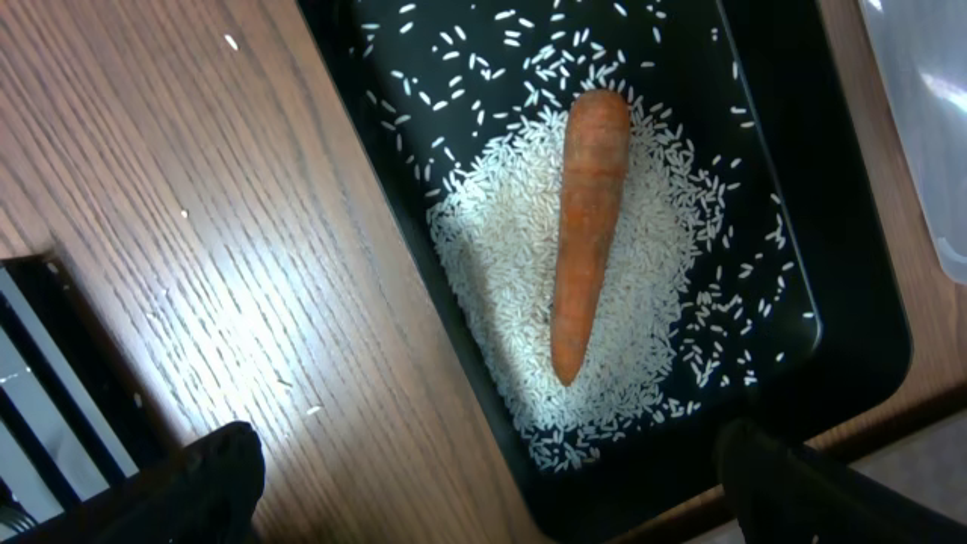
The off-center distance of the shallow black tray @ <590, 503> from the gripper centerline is 2 in to the right.
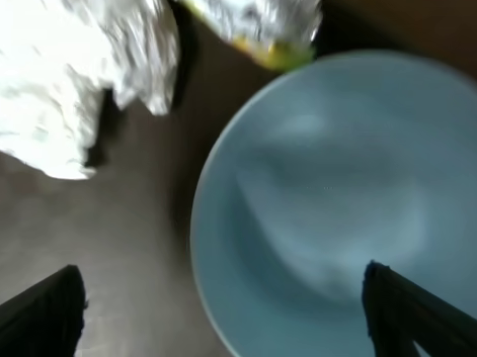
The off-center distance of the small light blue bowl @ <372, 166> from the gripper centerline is 3 in to the right.
